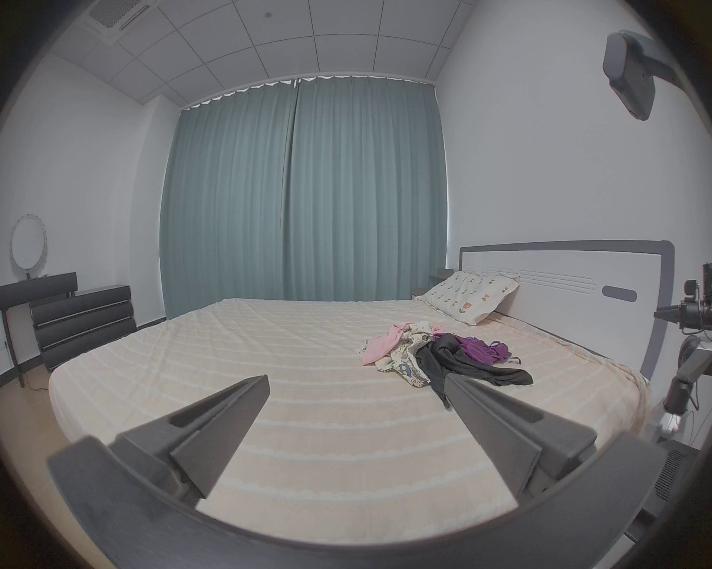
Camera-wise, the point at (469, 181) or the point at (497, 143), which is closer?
point at (497, 143)
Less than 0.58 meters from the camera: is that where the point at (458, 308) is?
nope
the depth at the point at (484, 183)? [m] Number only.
1.15
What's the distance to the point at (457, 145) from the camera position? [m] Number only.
1.42
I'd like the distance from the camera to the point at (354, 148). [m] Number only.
1.68
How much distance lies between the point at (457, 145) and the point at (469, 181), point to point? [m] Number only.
0.44
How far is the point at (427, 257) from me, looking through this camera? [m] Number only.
1.89
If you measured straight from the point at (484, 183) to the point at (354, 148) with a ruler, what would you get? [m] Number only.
1.26
